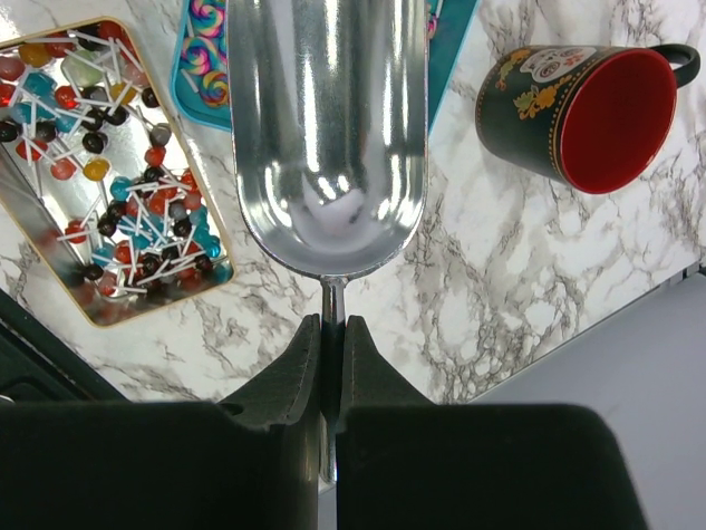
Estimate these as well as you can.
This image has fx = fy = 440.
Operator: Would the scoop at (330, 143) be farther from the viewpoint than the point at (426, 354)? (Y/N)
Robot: N.
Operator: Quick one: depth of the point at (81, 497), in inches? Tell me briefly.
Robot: Measured from the camera, the point at (81, 497) is 1.2 inches away.
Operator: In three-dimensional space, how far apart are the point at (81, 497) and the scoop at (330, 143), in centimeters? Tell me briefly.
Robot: As the crow flies, the point at (81, 497) to the scoop at (330, 143) is 10.6 centimeters.
